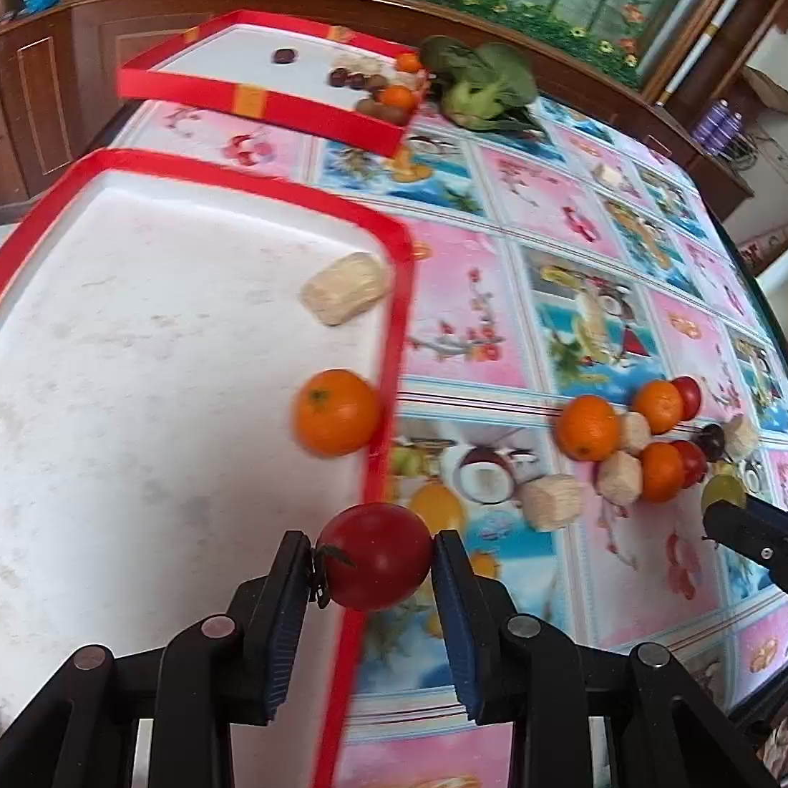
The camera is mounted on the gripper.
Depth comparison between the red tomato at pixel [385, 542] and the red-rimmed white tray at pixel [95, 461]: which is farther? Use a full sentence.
Between the red tomato at pixel [385, 542] and the red-rimmed white tray at pixel [95, 461], the one lying at greater depth is the red-rimmed white tray.

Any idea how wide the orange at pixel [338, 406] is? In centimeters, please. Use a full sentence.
A gripper closing on the orange at pixel [338, 406] needs an opening of about 3.5 centimeters.

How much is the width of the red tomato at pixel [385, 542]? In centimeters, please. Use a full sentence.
From the image, the width of the red tomato at pixel [385, 542] is estimated at 2.9 centimeters.

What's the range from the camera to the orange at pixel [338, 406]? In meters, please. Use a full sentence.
The estimated depth of the orange at pixel [338, 406] from the camera is 0.169 meters.

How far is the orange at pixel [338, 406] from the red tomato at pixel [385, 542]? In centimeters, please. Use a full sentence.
The Euclidean distance from the orange at pixel [338, 406] to the red tomato at pixel [385, 542] measures 7.4 centimeters.

